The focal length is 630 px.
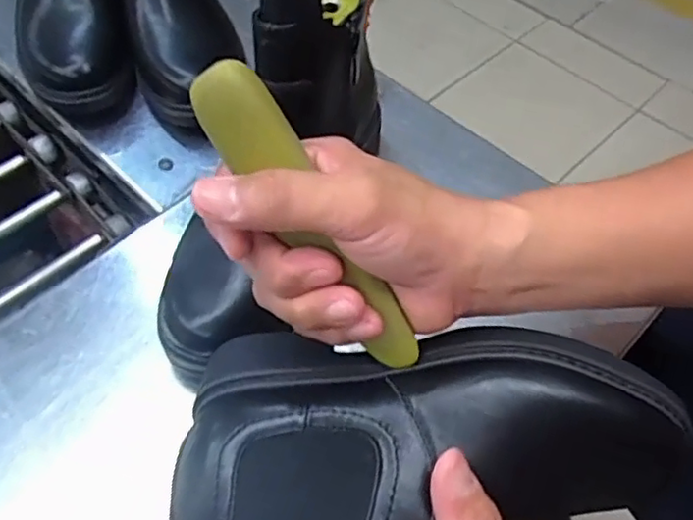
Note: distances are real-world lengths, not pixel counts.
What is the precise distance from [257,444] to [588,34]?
186.2 centimetres

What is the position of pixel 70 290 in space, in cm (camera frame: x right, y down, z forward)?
(-18.4, 2.1, 42.3)

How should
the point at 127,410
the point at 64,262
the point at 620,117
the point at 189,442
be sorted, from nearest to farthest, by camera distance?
the point at 189,442
the point at 127,410
the point at 64,262
the point at 620,117

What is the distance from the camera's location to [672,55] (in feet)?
5.84

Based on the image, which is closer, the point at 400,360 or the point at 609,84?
the point at 400,360

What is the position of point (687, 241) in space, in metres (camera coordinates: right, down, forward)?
(0.164, -0.009, 0.304)

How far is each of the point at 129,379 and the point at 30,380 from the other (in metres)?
0.06

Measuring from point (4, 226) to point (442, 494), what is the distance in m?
0.43

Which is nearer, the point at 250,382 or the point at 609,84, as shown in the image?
the point at 250,382

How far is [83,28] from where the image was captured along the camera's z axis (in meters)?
0.50

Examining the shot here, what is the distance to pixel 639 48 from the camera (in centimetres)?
179.1

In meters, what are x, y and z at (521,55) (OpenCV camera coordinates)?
(0.492, -0.574, 1.779)

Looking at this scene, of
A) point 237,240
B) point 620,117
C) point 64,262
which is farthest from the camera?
point 620,117

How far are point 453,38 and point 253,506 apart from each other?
174.4cm

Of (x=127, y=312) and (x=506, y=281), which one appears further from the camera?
(x=127, y=312)

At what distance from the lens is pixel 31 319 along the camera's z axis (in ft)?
1.35

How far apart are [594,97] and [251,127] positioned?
165.8 cm

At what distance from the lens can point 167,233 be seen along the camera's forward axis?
0.44m

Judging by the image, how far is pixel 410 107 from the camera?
522 millimetres

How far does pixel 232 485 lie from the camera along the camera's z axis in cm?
28.1

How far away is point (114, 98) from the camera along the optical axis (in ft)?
1.67

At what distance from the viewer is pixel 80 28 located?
501 mm

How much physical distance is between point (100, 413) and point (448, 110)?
1484mm
